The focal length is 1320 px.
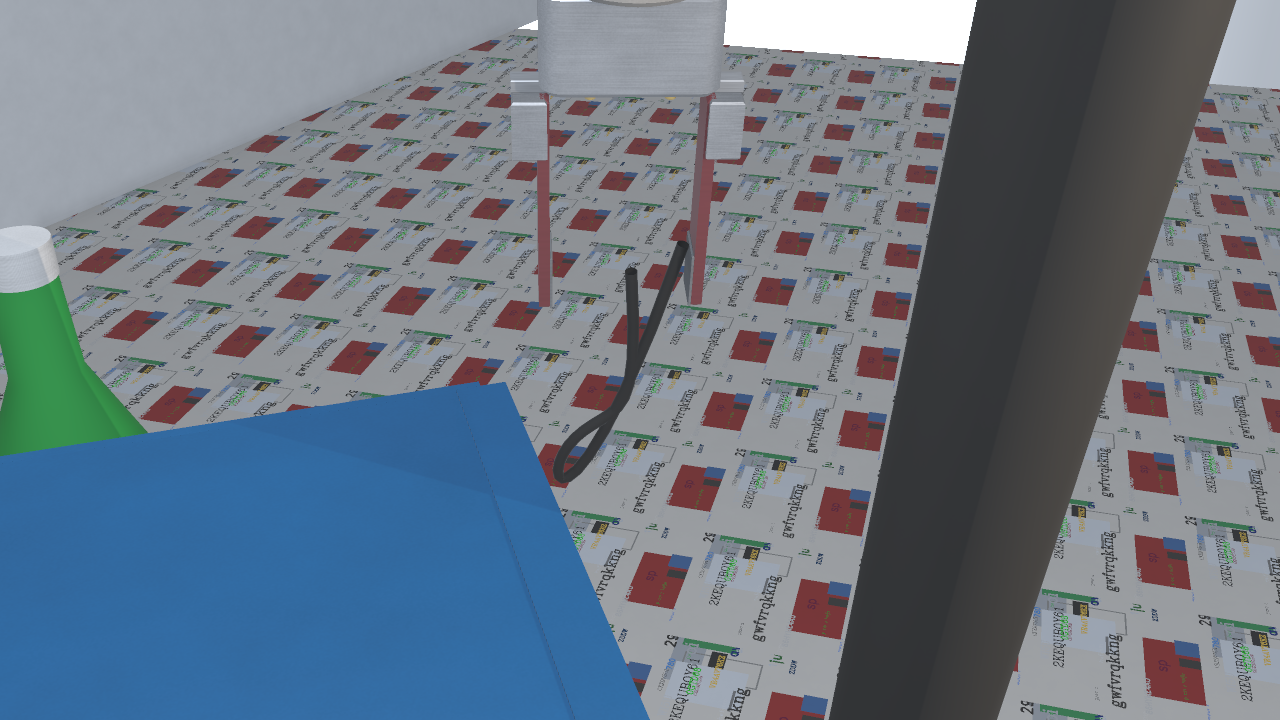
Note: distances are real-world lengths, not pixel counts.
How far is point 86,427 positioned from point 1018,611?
42.7cm

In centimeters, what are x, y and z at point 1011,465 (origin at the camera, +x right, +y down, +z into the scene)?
(8.1, 2.3, 28.9)

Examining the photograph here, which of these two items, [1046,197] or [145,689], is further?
[145,689]

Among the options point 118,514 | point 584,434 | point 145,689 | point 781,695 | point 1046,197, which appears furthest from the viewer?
point 781,695

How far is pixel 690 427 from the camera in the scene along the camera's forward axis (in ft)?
8.798

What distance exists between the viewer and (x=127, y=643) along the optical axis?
31.4 centimetres

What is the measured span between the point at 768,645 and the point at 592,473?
564 millimetres

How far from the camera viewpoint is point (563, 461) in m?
0.714

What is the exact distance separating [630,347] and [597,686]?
0.374 m

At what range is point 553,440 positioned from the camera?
2641mm

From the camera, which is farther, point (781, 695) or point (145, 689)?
point (781, 695)

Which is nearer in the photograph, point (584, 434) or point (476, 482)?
point (476, 482)

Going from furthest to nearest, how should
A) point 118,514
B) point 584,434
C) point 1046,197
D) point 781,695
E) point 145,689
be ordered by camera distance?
point 781,695 → point 584,434 → point 118,514 → point 145,689 → point 1046,197

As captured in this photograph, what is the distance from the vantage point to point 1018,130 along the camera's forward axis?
0.244 metres

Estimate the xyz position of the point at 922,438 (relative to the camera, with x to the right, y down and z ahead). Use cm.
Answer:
(6.4, 1.8, 29.7)

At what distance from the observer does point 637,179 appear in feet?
12.472

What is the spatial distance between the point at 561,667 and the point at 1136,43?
18.1 cm

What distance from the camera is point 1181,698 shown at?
2028 millimetres

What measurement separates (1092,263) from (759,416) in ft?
8.103

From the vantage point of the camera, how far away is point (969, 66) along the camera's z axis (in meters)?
0.253

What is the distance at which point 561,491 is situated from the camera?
249.2 cm

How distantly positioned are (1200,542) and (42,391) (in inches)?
86.87

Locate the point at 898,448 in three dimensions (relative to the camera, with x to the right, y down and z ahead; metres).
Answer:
(0.060, 0.021, 0.308)
